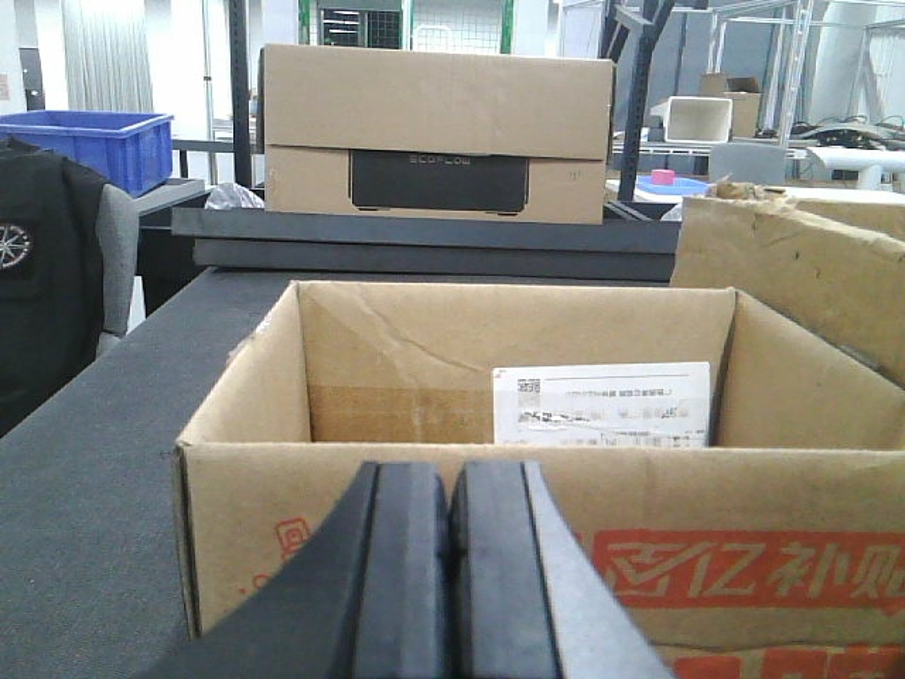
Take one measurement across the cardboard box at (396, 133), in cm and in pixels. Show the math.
True size ≈ 48.9 cm
Edges: (266, 127), (609, 143)
Apparent size = √((609 - 266)² + (143 - 127)²) = 343 px
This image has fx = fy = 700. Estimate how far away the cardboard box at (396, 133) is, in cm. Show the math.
Depth = focal length × true size / apparent size = 700 × 48.9 / 343 = 99.8 cm
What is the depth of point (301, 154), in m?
0.984
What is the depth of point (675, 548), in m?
0.212
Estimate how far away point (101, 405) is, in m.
0.554
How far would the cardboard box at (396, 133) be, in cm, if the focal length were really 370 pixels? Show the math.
Depth = focal length × true size / apparent size = 370 × 48.9 / 343 = 52.7 cm
